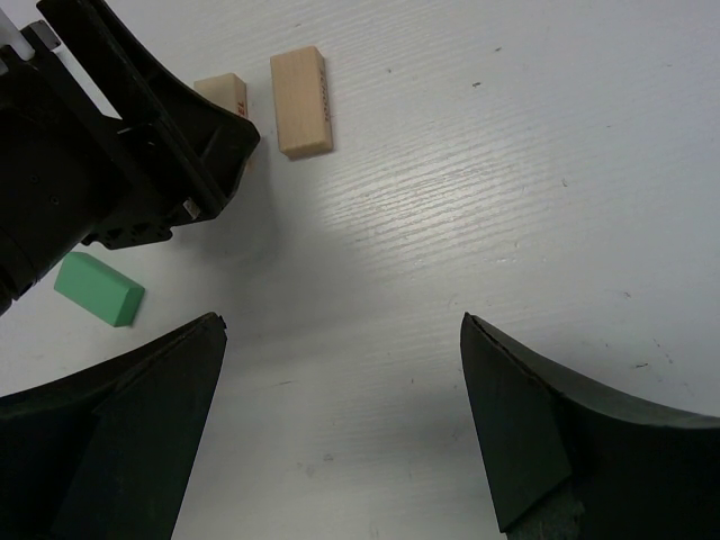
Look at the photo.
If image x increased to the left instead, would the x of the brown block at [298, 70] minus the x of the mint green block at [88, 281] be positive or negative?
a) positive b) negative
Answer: b
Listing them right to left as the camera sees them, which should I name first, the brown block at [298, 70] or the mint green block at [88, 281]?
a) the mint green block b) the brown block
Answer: b
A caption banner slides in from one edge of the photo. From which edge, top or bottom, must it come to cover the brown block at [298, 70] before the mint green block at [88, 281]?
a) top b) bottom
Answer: a
